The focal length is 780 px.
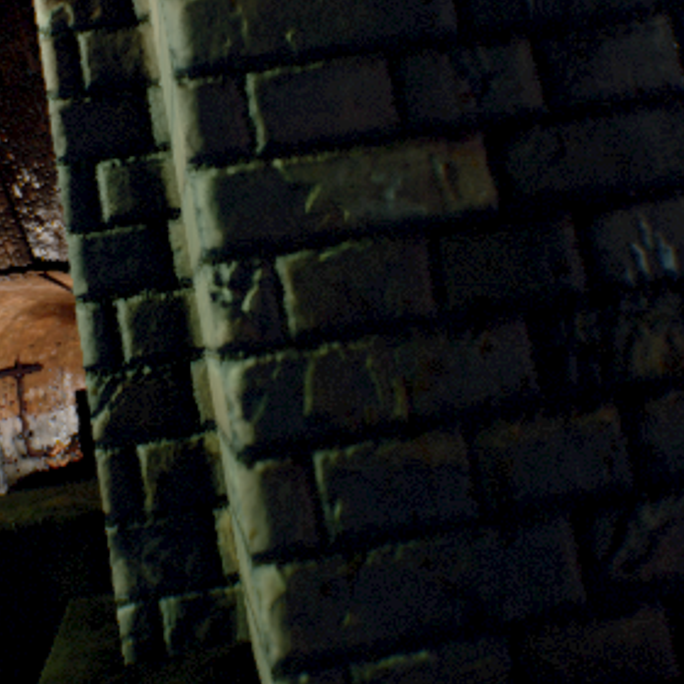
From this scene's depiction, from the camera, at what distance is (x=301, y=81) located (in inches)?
30.1

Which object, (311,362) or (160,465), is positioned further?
(160,465)

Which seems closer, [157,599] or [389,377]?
[389,377]

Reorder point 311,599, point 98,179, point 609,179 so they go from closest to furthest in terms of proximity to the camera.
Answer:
point 311,599, point 609,179, point 98,179

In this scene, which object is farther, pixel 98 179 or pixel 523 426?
pixel 98 179

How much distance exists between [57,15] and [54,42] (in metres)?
0.04

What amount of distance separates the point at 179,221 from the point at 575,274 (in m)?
0.49

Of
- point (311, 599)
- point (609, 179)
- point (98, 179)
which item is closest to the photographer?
point (311, 599)

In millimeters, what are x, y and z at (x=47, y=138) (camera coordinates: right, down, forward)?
(-3374, -2308, 8308)

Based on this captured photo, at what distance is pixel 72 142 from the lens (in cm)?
98

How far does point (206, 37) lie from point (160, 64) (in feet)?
0.86

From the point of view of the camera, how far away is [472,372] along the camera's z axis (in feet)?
2.63

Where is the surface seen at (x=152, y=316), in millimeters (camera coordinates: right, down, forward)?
(-252, -34, 1009)

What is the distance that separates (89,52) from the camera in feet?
3.24

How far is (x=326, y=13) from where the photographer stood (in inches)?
30.3

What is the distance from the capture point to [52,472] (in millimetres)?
5931

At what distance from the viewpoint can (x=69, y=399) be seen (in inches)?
770

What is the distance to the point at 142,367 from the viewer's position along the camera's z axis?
39.6 inches

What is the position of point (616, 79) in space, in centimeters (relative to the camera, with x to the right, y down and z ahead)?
(28, -28, 84)

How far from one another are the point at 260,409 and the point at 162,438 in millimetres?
307

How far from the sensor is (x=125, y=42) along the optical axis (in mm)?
999

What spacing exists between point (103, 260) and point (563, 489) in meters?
0.60

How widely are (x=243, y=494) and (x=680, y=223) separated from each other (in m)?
0.51
